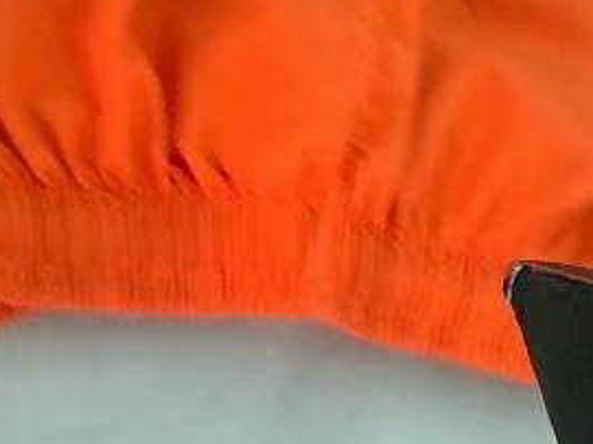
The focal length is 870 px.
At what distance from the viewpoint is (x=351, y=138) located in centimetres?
16.1

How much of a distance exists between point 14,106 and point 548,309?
86 mm

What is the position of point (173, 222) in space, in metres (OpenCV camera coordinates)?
(-0.021, 0.000, 0.144)

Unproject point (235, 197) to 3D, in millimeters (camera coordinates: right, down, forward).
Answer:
(-11, -4, 147)

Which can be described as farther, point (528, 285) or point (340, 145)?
point (340, 145)

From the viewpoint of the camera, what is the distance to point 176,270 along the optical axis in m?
0.144

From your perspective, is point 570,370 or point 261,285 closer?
point 570,370

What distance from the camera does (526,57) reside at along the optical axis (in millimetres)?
180

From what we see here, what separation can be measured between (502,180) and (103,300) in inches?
2.93

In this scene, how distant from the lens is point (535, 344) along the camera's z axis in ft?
0.332

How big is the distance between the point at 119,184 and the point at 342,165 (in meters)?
0.041

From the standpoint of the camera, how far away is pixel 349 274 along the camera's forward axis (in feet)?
0.515

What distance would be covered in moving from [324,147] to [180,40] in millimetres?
32

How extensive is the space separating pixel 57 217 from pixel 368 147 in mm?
58

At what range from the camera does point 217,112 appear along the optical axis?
148 millimetres

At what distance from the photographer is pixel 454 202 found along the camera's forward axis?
6.39 inches

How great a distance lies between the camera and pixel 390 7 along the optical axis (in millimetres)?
179

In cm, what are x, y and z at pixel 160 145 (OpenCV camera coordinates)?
(-2.3, -1.3, 14.2)

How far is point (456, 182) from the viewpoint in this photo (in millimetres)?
163
